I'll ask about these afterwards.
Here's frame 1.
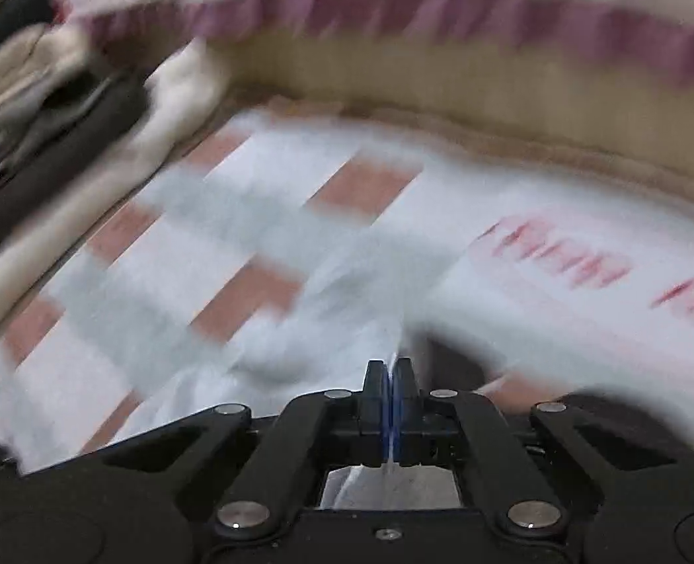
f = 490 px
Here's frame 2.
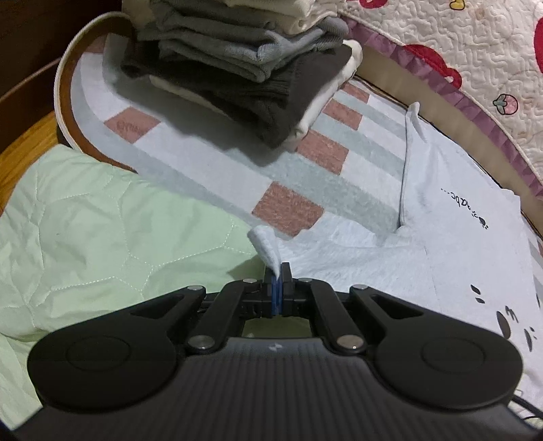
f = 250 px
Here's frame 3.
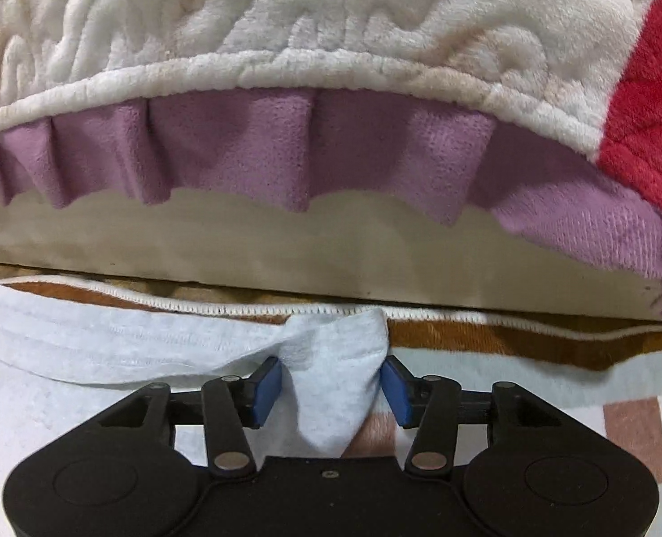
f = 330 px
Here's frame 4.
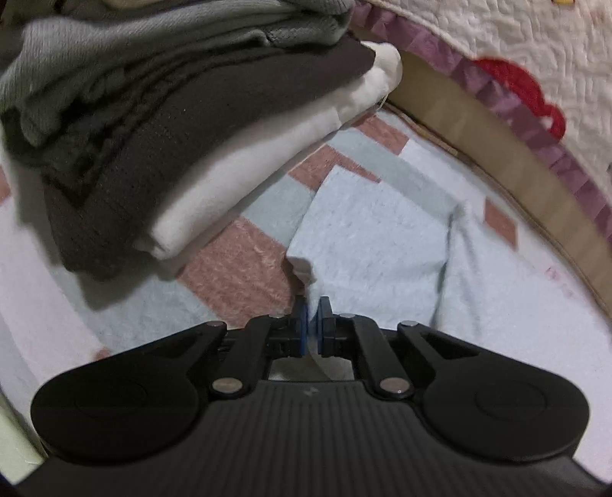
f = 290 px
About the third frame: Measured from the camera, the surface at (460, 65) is 7.4 cm away.
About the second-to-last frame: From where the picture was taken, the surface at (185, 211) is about 13.5 cm away.
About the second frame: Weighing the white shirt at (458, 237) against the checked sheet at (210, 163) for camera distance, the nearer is the checked sheet.
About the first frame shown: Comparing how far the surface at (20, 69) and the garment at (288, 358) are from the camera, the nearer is the garment at (288, 358).
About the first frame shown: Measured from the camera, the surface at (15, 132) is 39.6 cm away.
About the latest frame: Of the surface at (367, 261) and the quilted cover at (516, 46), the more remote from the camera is the quilted cover at (516, 46).
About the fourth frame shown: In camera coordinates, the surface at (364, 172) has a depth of 27.5 cm.
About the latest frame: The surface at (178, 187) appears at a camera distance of 13.3 cm.
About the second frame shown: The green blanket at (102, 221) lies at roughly 18.2 cm from the camera.
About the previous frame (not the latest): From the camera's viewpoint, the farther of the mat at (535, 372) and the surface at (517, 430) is the mat at (535, 372).
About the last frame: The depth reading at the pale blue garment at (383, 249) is 21.9 cm.
